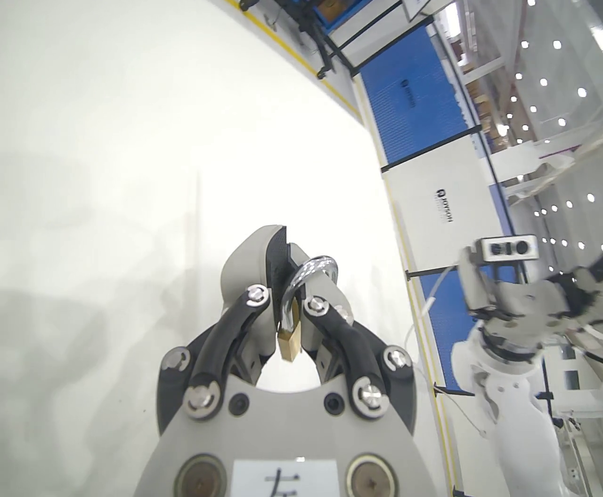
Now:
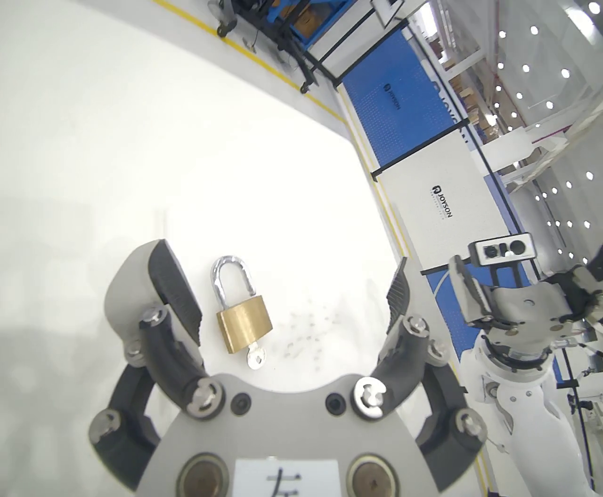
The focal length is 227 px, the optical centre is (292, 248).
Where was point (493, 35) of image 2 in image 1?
[516, 44]
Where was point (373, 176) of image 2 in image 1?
[382, 172]
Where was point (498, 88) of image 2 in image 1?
[513, 99]
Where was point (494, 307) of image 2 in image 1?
[498, 298]
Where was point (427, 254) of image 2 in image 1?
[423, 256]
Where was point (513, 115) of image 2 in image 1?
[525, 127]
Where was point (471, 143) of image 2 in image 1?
[481, 150]
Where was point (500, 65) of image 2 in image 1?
[518, 75]
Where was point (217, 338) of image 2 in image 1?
hidden
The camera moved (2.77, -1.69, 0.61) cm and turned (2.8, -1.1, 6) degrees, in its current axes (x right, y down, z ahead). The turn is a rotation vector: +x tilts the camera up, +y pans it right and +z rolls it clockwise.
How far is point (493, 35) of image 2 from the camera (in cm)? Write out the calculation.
In image 1: (516, 44)
Lens distortion: too large to triangulate
Estimated depth ≈ 338.2 cm
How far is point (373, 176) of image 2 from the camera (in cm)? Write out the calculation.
In image 1: (382, 172)
Lens distortion: small
With the camera's turn undone = (382, 172) rotated by (-2.8, 1.1, -6) degrees = (378, 175)
Parallax in x = 378 - 373 = 5 px, too small to triangulate
Estimated depth ≈ 293.8 cm
